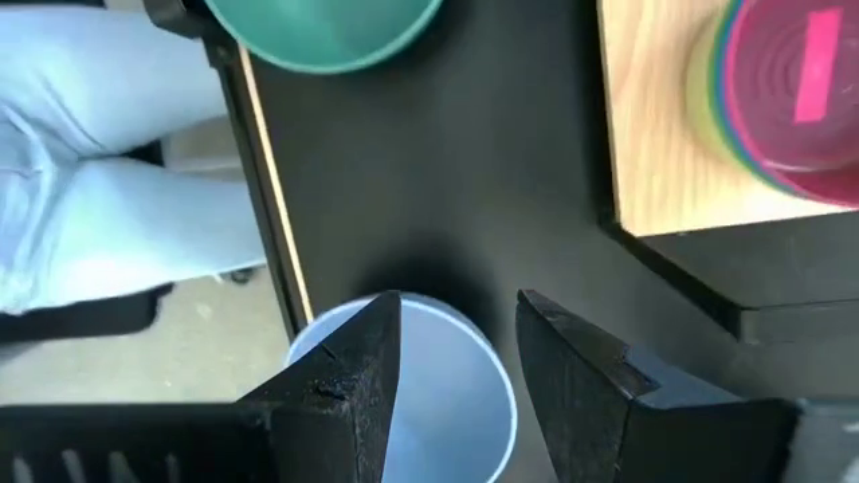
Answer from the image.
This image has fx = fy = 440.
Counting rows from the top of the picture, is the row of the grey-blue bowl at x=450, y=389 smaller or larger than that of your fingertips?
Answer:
larger
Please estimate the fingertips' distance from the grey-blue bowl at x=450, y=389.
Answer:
0.231 meters
